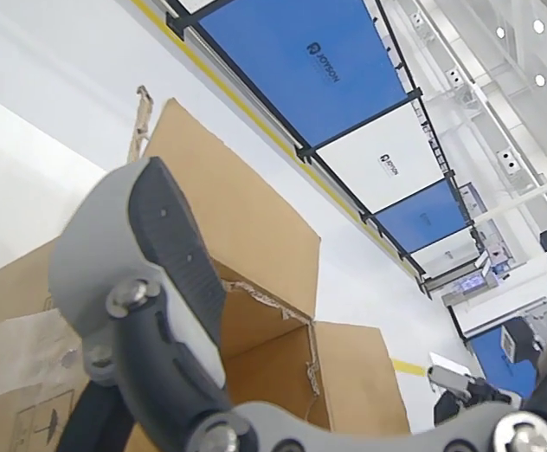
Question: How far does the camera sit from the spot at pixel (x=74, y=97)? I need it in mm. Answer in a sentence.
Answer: The spot at pixel (x=74, y=97) has a depth from the camera of 1598 mm.

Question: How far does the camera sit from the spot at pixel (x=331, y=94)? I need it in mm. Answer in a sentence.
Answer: The spot at pixel (x=331, y=94) has a depth from the camera of 3043 mm.

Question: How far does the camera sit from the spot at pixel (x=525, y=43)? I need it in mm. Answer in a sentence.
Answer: The spot at pixel (x=525, y=43) has a depth from the camera of 8087 mm.

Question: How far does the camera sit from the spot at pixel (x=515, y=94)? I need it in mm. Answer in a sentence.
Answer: The spot at pixel (x=515, y=94) has a depth from the camera of 8507 mm.

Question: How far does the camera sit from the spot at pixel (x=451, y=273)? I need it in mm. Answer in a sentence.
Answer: The spot at pixel (x=451, y=273) has a depth from the camera of 6382 mm.

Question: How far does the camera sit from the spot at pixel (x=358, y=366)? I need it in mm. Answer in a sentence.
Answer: The spot at pixel (x=358, y=366) has a depth from the camera of 576 mm.

